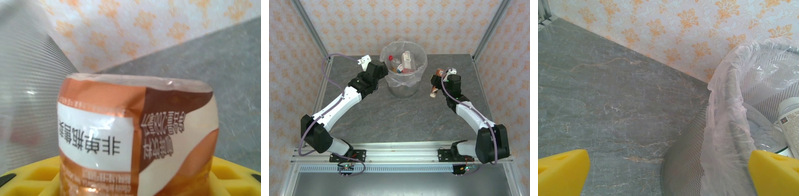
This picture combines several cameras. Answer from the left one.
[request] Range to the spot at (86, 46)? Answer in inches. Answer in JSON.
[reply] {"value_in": 18.7}
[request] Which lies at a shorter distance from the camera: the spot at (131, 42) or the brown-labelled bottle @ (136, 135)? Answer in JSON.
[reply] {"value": "brown-labelled bottle @ (136, 135)"}
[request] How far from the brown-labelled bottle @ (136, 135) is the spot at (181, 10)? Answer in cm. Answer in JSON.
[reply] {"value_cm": 42.2}
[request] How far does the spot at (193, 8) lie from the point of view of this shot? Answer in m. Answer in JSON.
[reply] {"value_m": 0.381}
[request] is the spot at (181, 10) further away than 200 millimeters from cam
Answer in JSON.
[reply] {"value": true}
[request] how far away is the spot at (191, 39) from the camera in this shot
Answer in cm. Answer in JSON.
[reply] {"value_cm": 44.0}
